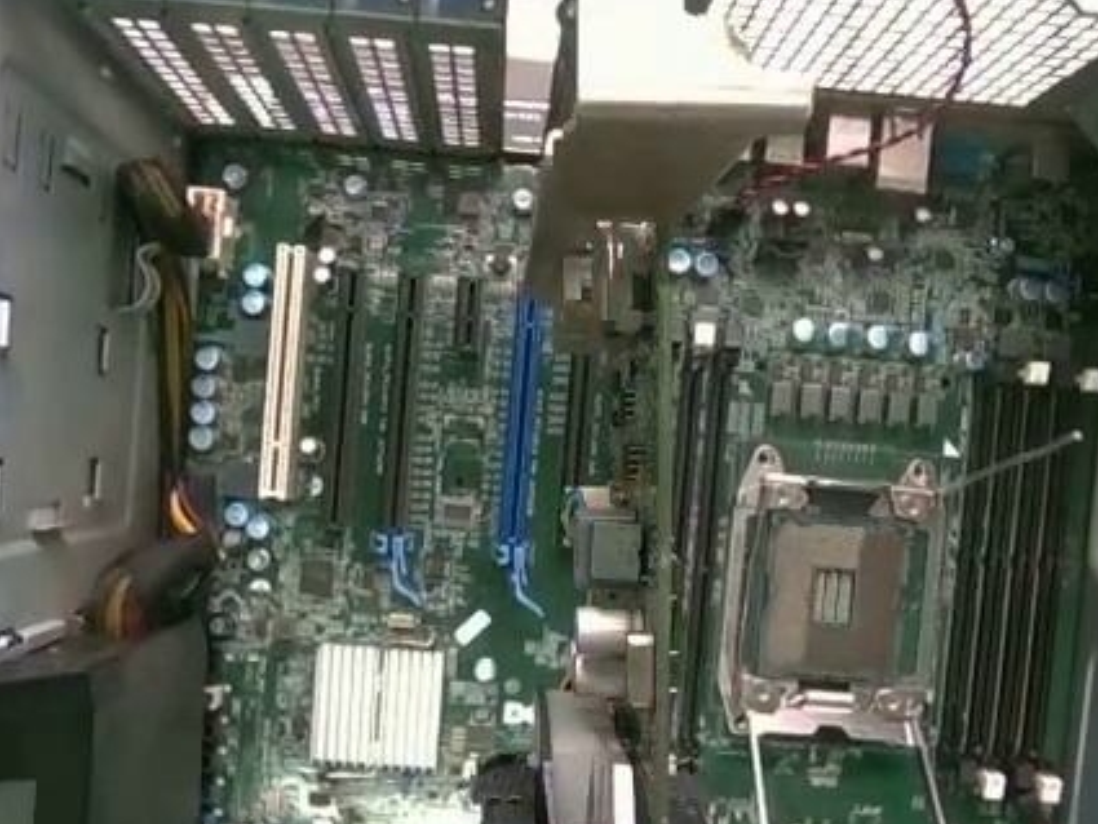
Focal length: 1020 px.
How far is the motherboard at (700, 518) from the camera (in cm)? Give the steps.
Real size ≈ 30.4 cm
Edges: (220, 515), (1083, 521)
Size in pixels = √((1083 − 220)² + (521 − 515)²) = 863 px
Depth = focal length × real size / size in pixels = 1020 × 30.4 / 863 = 35.9 cm
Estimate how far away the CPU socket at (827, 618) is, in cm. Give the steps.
Real size ≈ 8.8 cm
Edges: (817, 733), (841, 481)
Size in pixels = √((841 − 817)² + (733 − 481)²) = 253 px
Depth = focal length × real size / size in pixels = 1020 × 8.8 / 253 = 35.5 cm
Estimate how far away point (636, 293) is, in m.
0.132
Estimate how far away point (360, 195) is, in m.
0.351
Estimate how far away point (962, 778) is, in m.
0.345
